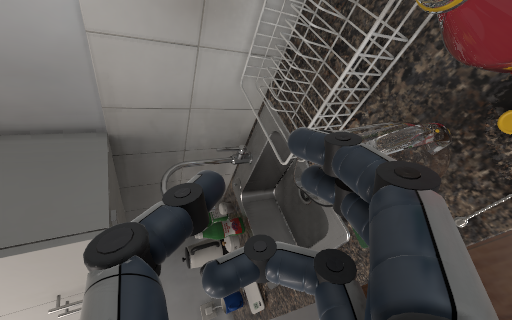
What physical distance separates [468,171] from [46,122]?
0.909 m

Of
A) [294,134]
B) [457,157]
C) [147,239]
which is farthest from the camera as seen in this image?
[457,157]

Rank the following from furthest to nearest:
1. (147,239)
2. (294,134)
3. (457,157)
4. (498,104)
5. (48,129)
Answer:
(48,129) → (457,157) → (498,104) → (294,134) → (147,239)

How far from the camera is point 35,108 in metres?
0.571

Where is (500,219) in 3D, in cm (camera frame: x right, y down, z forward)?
(32.6, 7.9, 30.7)

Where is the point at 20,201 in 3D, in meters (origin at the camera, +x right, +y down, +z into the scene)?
(-0.521, 0.092, 0.511)

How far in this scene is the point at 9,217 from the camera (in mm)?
486

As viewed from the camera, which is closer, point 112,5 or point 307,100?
point 112,5

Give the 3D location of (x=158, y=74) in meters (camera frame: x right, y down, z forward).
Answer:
(-0.258, -0.226, 0.610)

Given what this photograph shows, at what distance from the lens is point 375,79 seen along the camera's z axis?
17.49 inches

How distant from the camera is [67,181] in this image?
0.569 m

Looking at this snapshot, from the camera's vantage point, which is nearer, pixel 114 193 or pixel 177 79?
pixel 177 79

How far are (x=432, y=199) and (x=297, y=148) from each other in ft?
0.202

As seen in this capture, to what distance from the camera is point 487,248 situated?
1016mm

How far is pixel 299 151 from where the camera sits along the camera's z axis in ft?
0.375

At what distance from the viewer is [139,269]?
7.6cm

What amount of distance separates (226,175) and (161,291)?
1063 mm

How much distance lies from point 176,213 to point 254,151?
81.7 cm

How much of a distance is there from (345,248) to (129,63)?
68.6 cm

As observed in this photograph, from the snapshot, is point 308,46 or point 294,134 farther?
point 308,46

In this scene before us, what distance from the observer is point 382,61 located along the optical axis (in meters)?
0.429

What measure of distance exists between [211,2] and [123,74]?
27.7 cm

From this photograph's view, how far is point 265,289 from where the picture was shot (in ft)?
3.110
